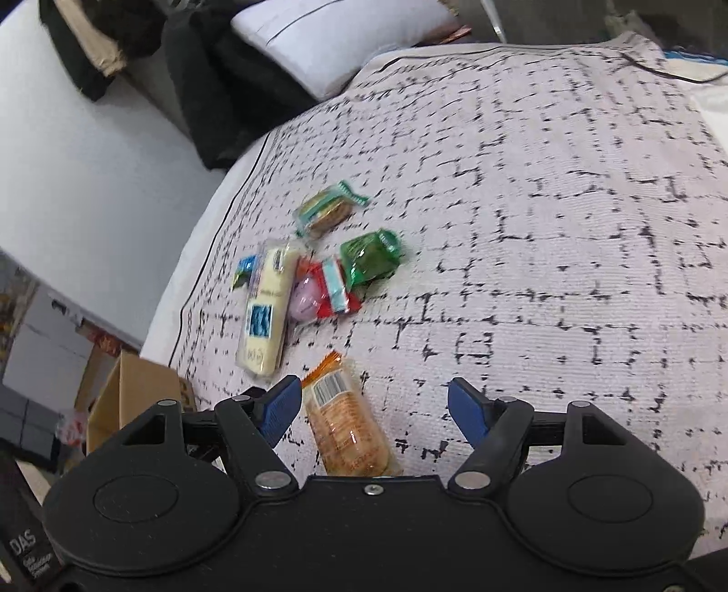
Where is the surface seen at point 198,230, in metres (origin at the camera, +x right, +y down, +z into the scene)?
(-0.307, -0.121, 0.532)

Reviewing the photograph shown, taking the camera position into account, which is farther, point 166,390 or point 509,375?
point 166,390

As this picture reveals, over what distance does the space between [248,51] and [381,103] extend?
29.6 centimetres

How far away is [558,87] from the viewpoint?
250mm

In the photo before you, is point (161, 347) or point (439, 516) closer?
point (439, 516)

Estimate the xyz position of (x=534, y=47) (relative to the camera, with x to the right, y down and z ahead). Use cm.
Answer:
(20.2, -31.6, 30.2)

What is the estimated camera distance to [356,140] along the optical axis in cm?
39.7

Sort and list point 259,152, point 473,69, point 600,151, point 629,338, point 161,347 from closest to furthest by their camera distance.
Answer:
point 629,338, point 600,151, point 473,69, point 161,347, point 259,152

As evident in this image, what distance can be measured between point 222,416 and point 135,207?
4.881 ft

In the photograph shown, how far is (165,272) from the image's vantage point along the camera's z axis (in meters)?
1.284

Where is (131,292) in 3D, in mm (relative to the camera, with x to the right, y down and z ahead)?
(-1003, -31, 1154)

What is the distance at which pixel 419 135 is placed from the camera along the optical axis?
0.328m

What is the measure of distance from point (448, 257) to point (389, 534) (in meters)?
0.205

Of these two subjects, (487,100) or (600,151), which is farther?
(487,100)

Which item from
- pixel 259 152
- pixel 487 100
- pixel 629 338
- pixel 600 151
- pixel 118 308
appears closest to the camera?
pixel 629 338

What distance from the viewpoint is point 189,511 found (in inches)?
1.68

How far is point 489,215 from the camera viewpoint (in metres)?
0.227

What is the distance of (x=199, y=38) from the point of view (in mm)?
403

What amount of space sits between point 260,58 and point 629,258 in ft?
2.007

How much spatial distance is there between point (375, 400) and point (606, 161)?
0.788 ft

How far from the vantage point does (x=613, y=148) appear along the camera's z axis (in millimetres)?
196

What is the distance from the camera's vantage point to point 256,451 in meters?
0.065

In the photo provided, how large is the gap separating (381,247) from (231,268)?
24.8 centimetres
